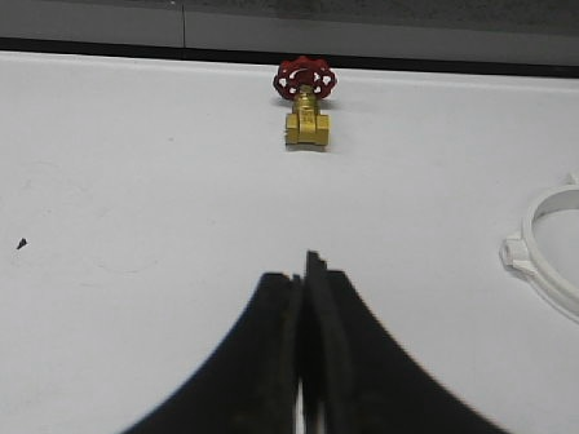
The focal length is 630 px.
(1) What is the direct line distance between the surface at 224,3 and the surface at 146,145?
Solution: 5.8 in.
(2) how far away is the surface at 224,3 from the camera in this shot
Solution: 21.1 in.
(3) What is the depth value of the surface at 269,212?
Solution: 17.7 in.
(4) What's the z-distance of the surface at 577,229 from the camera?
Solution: 18.0 in.
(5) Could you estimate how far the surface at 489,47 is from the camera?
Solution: 22.7 in.
